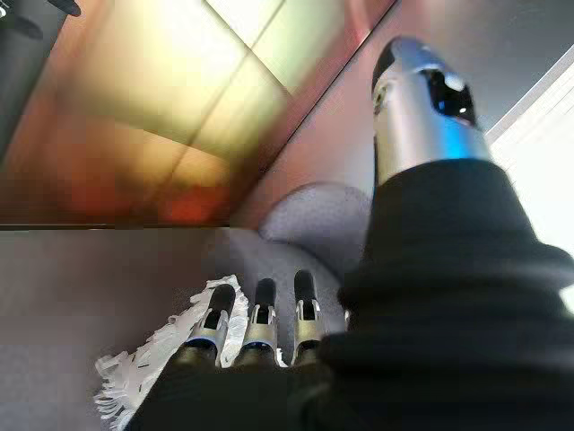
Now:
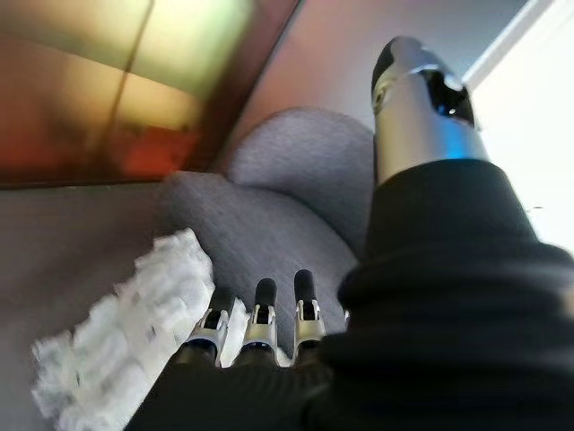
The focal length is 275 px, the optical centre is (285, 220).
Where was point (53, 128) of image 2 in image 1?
[125, 182]
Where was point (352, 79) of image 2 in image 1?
[362, 157]
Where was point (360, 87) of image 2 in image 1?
[367, 164]
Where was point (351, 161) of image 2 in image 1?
[358, 225]
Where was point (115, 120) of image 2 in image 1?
[170, 179]
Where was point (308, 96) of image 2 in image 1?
[324, 165]
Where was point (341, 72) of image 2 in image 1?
[353, 150]
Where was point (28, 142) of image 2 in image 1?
[104, 191]
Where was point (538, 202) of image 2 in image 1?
hidden
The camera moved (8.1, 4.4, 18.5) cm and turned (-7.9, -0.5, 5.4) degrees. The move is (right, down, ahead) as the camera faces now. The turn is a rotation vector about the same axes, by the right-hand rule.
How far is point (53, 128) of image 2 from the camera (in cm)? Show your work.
In image 1: (125, 182)
Lens distortion: small
Without the rotation = (125, 182) rotated by (7.9, 0.5, -5.4) degrees = (119, 158)
Parallax in x = 119 - 53 = 66 px
Pixels from centre = 119 - 285 = -166 px
Depth = (focal length * move right - pixels from centre * move ahead) / parallax = (275 * 8.1 - (-166) * 18.5) / 66 = (2227.5 - (-3071)) / 66 = 5298.5 / 66 = 80.3 cm
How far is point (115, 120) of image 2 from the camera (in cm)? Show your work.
In image 1: (170, 179)
Lens distortion: small
Without the rotation = (170, 179) rotated by (7.9, 0.5, -5.4) degrees = (164, 151)
Parallax in x = 164 - 115 = 49 px
Pixels from centre = 164 - 285 = -121 px
Depth = (focal length * move right - pixels from centre * move ahead) / parallax = (275 * 8.1 - (-121) * 18.5) / 49 = (2227.5 - (-2238.5)) / 49 = 4466 / 49 = 91.1 cm
